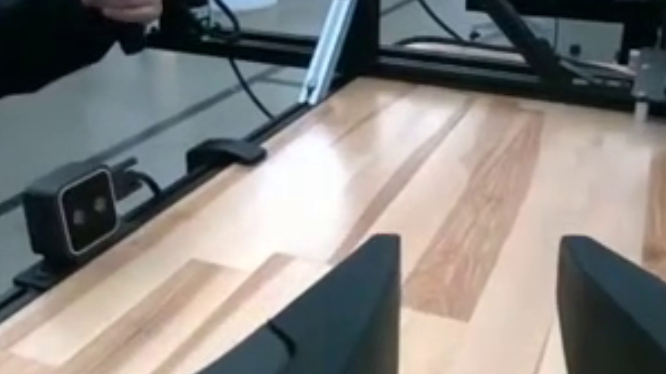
Find which of the point at x=413, y=61 and the point at x=199, y=237 lies farther from the camera.
Answer:
the point at x=413, y=61
Could you estimate how far the point at x=575, y=286 is from the camera? A rough figure will do.
Answer:
around 0.09 m
Order the point at x=624, y=41 and the point at x=81, y=25 by distance to the camera: which is closest?
Answer:
the point at x=81, y=25
Find the distance between the point at x=172, y=123 and the camera. A rough figure will do.
Answer:
around 3.05 m
Camera distance of the point at x=159, y=299? A rough figure will do.
Answer:
around 0.42 m
how far away is the point at x=624, y=41 from the point at x=159, y=299
A rough figure will do.
Answer:
around 0.82 m
